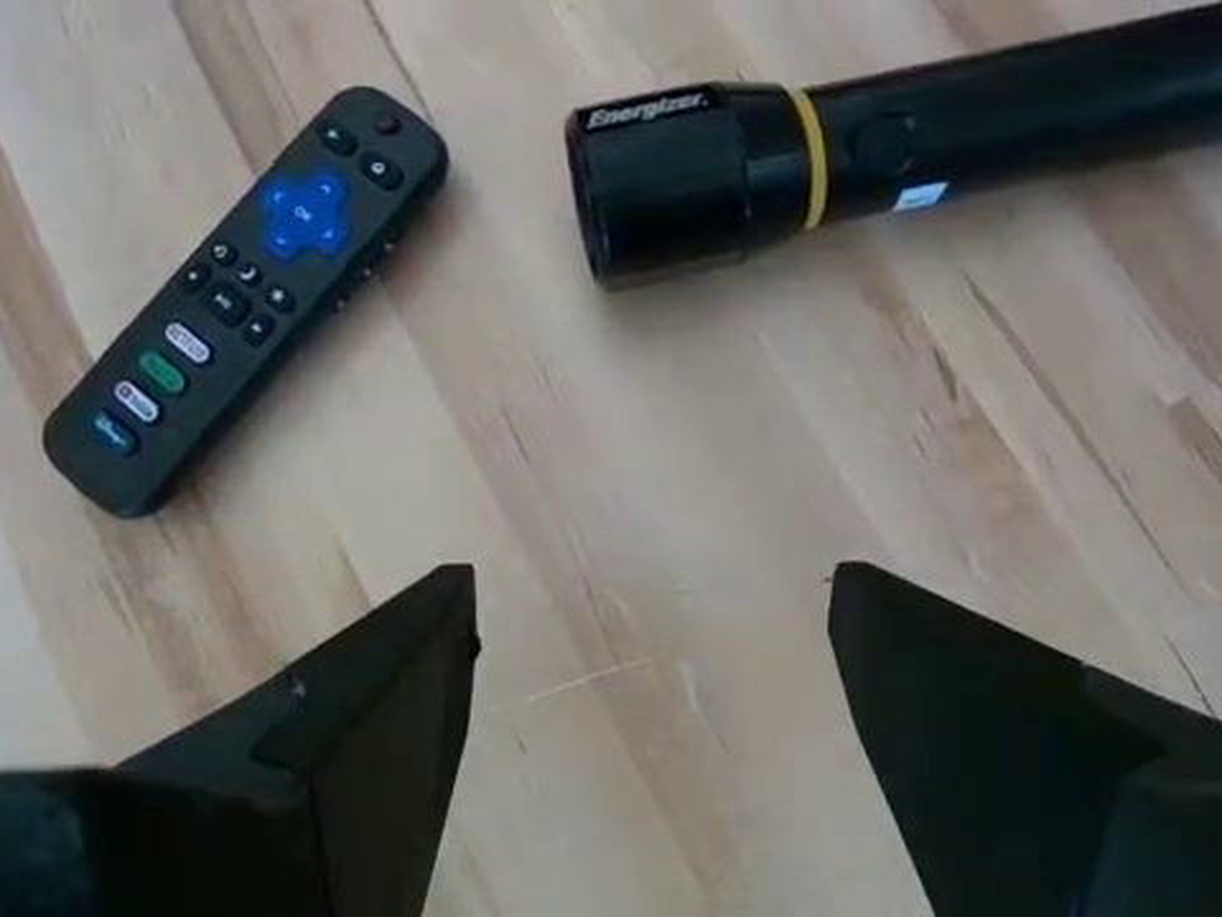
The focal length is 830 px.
Which has fewer pixel columns between it and the image's left edge: the black flashlight or the black remote? Format: JSON
=> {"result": "the black remote"}
If the image is turned a quarter turn counterclockwise, does the black flashlight end up lower or higher than the black remote? Format: JSON
=> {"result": "higher"}
